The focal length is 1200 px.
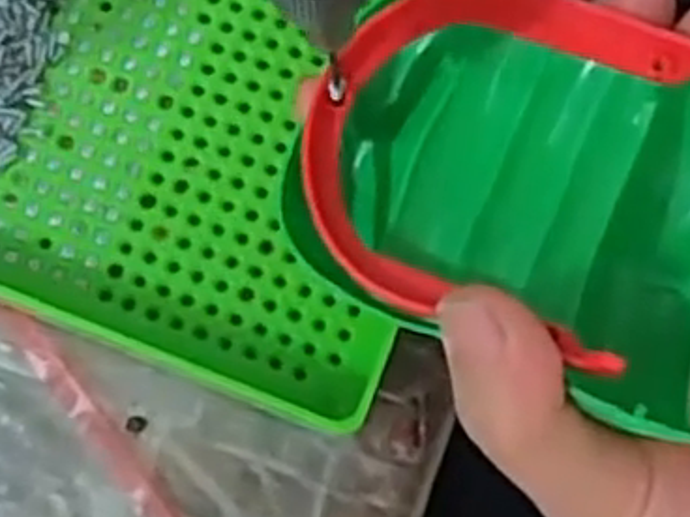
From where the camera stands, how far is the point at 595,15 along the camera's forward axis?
0.825 ft

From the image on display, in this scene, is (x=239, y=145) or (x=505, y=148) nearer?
(x=505, y=148)

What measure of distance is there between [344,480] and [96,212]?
0.10 meters

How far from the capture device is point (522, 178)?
26.2 cm

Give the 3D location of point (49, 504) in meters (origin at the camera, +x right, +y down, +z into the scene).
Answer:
(-0.077, 0.064, 0.313)

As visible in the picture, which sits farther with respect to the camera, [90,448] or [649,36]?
[90,448]

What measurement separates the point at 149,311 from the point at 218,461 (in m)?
0.04

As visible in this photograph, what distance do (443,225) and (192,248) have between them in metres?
0.09

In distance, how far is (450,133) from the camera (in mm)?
267

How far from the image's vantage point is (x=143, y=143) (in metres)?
0.33

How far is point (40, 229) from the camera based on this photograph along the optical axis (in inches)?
12.54

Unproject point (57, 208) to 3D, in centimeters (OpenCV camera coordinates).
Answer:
(-7.8, -1.3, 32.0)

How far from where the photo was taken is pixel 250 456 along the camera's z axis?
1.056 ft

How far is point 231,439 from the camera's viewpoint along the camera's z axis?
1.059 ft

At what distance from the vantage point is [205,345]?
1.029 ft

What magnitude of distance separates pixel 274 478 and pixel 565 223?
0.11 metres

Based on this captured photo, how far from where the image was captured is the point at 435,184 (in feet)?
0.87

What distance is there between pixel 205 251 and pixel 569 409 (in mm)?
124

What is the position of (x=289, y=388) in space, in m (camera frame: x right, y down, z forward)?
(-0.015, 0.034, 0.313)

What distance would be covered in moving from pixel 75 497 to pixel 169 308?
55 mm
